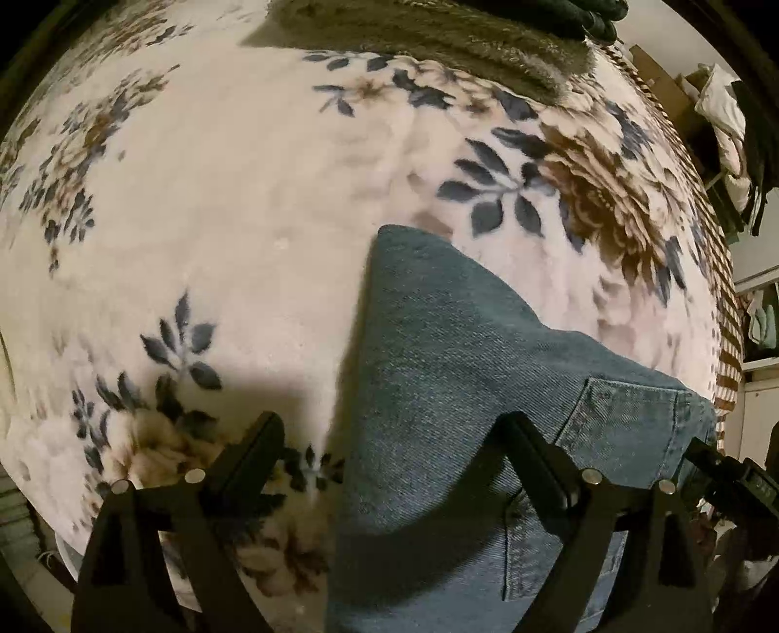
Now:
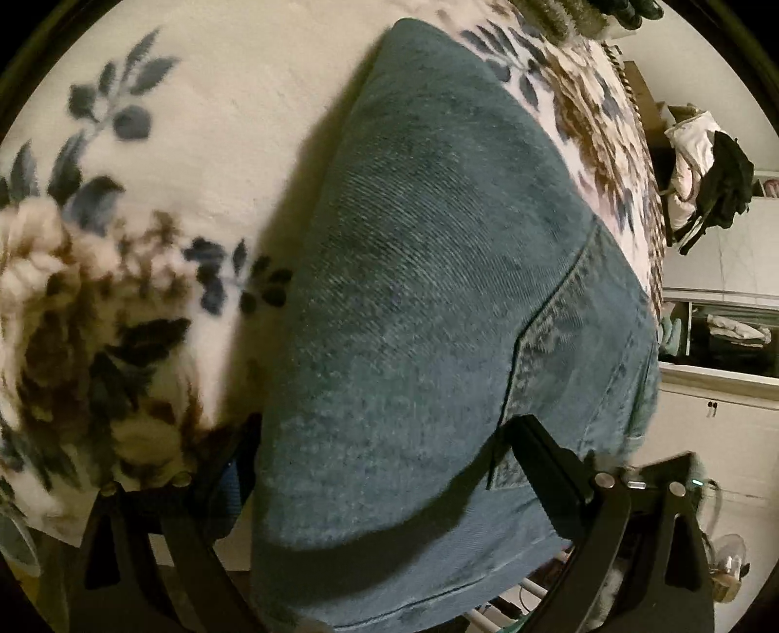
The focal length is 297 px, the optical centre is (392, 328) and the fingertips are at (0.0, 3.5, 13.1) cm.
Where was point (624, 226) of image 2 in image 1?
[669, 293]
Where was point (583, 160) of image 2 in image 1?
[605, 258]
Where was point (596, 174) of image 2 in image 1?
[624, 261]
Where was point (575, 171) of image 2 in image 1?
[593, 284]
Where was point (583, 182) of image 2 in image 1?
[606, 289]
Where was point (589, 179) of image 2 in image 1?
[614, 277]
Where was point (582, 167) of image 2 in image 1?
[604, 269]
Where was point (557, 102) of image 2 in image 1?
[566, 200]
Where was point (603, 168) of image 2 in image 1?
[633, 244]
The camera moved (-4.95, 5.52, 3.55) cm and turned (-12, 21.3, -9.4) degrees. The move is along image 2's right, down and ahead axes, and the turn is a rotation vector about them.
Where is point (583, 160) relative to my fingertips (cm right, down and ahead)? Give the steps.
Same point in image 1: (605, 258)
Lens distortion: too large to triangulate
Depth by eye: about 15.8 cm
Right of the camera: about 13.9 cm
Down from the camera: about -12.3 cm
From the fingertips = (right, down, depth) - fingertips = (13.9, -12.3, 15.8) - (0.0, 3.5, 13.1) = (13.9, -15.8, 2.7) cm
Is that point where the fingertips would close? no
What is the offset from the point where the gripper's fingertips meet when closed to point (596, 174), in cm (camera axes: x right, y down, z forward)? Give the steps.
Same point in image 1: (624, 261)
Lens distortion: too large to triangulate
Depth by eye: about 16.9 cm
Right of the camera: about 16.0 cm
Down from the camera: about -12.1 cm
From the fingertips = (right, down, depth) - fingertips = (16.0, -12.1, 16.9) - (0.0, 3.5, 13.1) = (16.0, -15.6, 3.8) cm
Is that point where the fingertips would close? no
